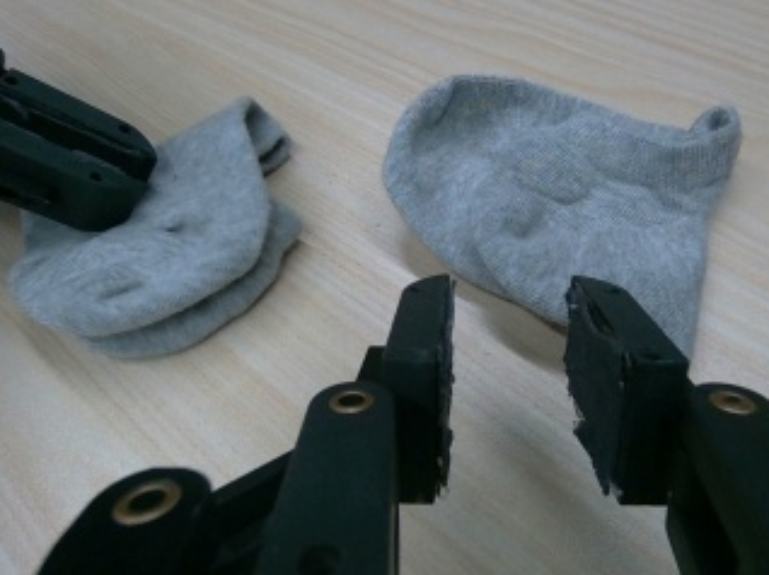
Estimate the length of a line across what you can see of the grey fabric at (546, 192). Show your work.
Actual size ≈ 9.2 cm
Edges: (388, 157), (704, 228)
Apparent size = √((704 - 388)² + (228 - 157)²) = 324 px
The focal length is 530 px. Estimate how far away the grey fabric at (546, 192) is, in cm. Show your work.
Depth = focal length · actual size / apparent size = 530 · 9.2 / 324 = 15.0 cm
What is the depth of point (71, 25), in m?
0.23
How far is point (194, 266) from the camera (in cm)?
14.1
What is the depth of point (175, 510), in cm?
5.4
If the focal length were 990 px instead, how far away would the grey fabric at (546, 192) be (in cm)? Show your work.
Depth = focal length · actual size / apparent size = 990 · 9.2 / 324 = 28.1 cm
